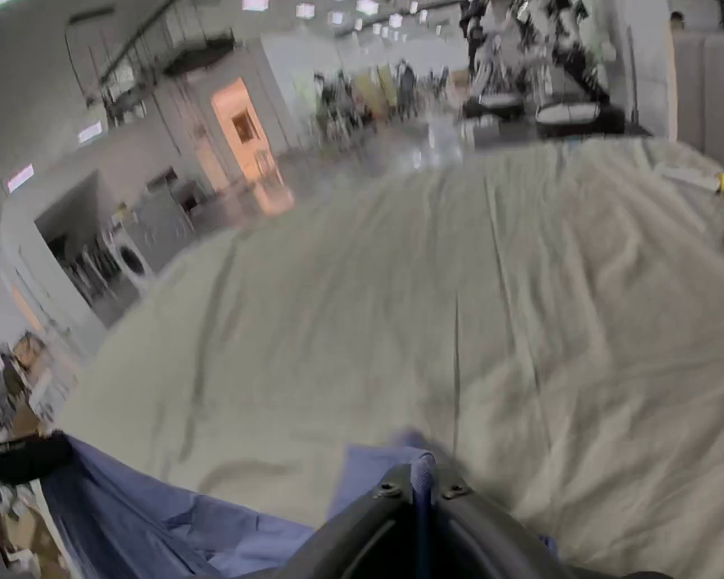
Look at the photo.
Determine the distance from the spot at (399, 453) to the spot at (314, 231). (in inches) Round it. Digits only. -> 23
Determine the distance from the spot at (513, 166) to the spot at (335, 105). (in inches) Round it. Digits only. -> 240
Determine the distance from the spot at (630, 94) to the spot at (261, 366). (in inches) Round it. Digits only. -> 146
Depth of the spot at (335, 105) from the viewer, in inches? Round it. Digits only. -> 223
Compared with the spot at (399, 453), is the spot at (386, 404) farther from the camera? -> yes
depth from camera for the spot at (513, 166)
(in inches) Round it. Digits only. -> 26
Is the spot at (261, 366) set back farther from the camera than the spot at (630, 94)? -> no
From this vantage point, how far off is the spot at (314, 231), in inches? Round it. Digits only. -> 29
